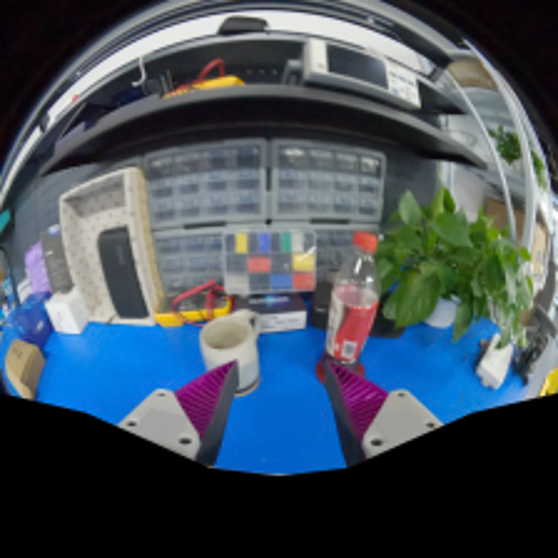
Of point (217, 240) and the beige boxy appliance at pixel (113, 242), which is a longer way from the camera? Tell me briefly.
Farther: point (217, 240)

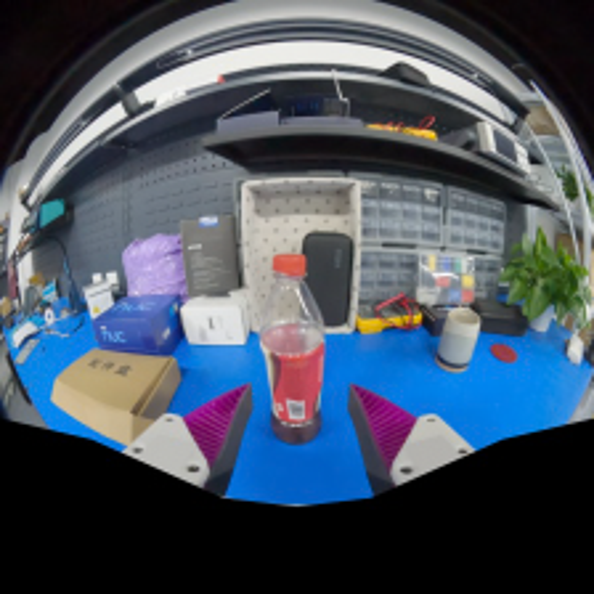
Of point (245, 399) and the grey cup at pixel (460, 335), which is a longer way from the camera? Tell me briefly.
Farther: the grey cup at pixel (460, 335)

